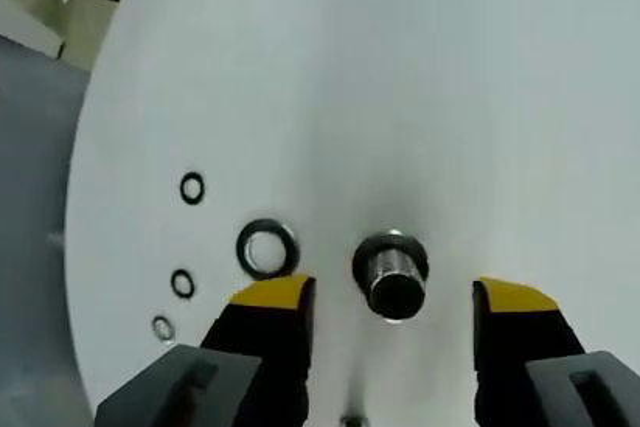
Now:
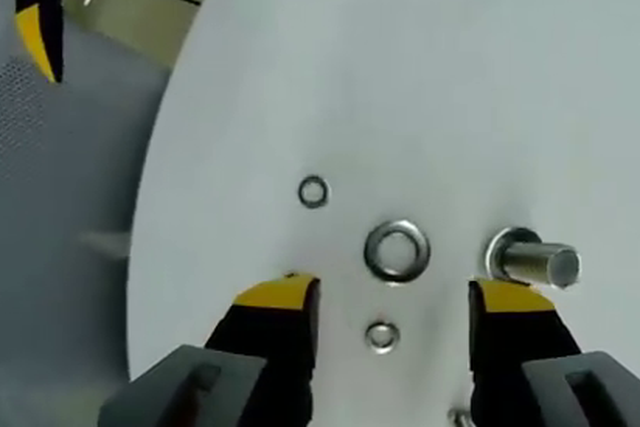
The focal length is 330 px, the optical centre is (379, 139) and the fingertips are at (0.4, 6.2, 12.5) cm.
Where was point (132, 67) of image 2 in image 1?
[59, 75]
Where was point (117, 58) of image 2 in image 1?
[46, 67]
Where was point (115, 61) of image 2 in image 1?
[45, 71]
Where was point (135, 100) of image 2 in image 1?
[65, 105]
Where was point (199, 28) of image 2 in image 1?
[117, 29]
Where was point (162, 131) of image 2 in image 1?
[84, 134]
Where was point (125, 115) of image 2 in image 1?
[58, 121]
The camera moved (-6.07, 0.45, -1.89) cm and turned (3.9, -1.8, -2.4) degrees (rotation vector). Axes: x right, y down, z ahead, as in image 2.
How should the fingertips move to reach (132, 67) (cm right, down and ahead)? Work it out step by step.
In image 1: (59, 75)
Lens distortion: too large to triangulate
Depth: about 19.9 cm
Right of the camera: about -19.1 cm
Down from the camera: about -5.6 cm
Offset = (right, down, depth) - fingertips = (-19.1, -5.6, 19.9) - (0.4, 6.2, 12.5) = (-19.5, -11.8, 7.4) cm
If I closed now, would that point be between the fingertips? no
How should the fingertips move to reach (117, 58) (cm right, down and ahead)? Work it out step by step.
In image 1: (46, 67)
Lens distortion: too large to triangulate
Depth: about 18.6 cm
Right of the camera: about -19.9 cm
Down from the camera: about -6.2 cm
Offset = (right, down, depth) - fingertips = (-19.9, -6.2, 18.6) - (0.4, 6.2, 12.5) = (-20.3, -12.4, 6.1) cm
If I closed now, would that point be between the fingertips? no
